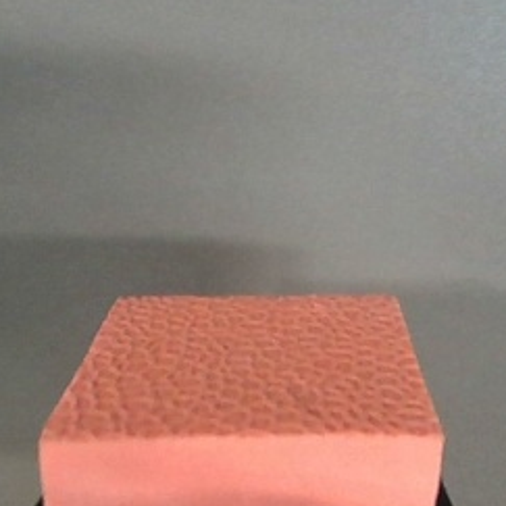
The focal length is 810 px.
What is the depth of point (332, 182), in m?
0.238
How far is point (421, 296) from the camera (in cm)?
24.2
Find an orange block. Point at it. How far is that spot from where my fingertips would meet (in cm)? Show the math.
Where the fingertips would meet: pixel (251, 475), depth ≈ 16.4 cm
Orange block: pixel (242, 448), depth ≈ 11.8 cm
Ahead = object depth − fingertip depth = 11.8 − 16.4 = -4.6 cm
Right of the fingertips ≈ 0.2 cm
Down from the fingertips ≈ -2.1 cm
Distance = √(ahead² + right² + down²) = √((-4.6)² + 0.2² + (-2.1)²) = 5.1 cm
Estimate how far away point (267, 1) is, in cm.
23.1
